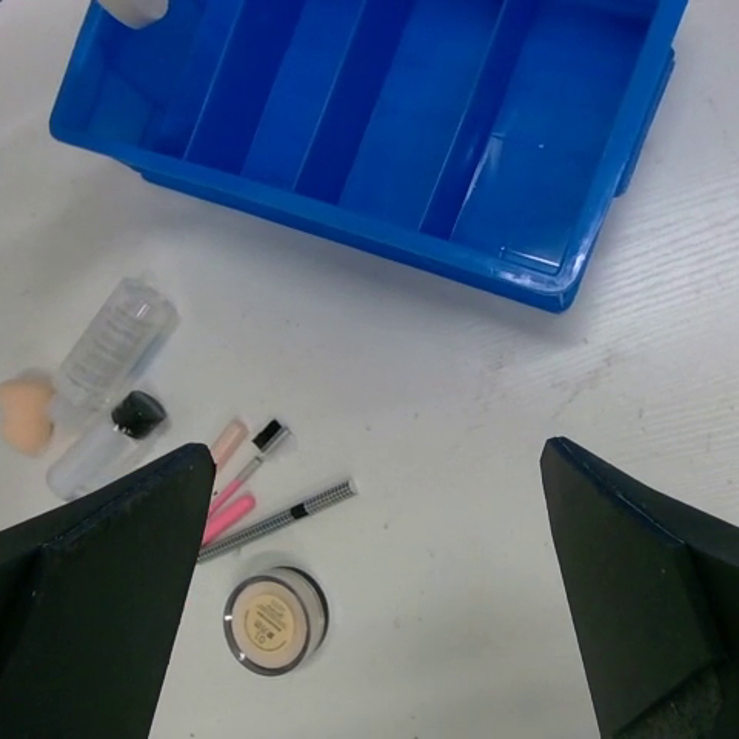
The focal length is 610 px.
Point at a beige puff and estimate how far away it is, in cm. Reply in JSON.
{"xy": [22, 399], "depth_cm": 44.3}
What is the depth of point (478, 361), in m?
0.377
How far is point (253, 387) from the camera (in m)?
0.421
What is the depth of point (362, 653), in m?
0.384
